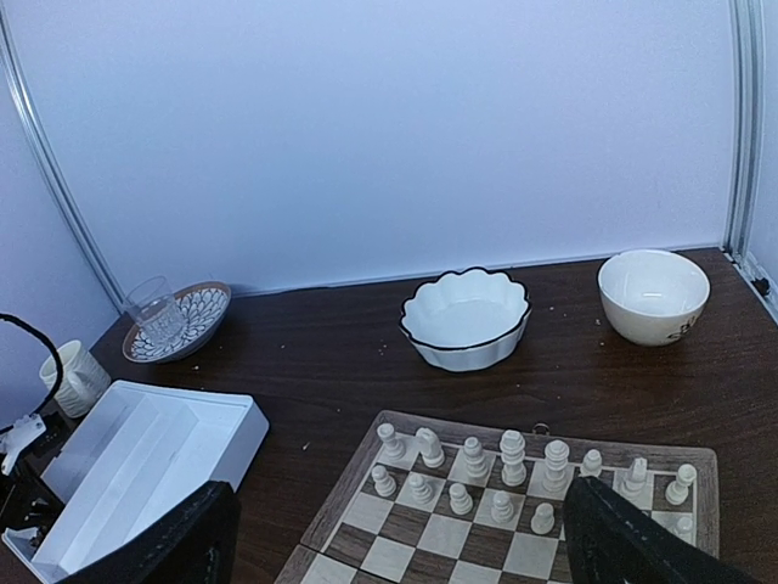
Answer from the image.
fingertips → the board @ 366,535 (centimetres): 20.8
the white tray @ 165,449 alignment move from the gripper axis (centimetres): left by 25.3; down by 22.6
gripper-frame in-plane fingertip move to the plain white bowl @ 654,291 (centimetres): right by 27.9; down by 7.1
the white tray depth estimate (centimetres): 38.0
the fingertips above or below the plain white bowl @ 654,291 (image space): below
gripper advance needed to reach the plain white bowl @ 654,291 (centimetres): 29.3
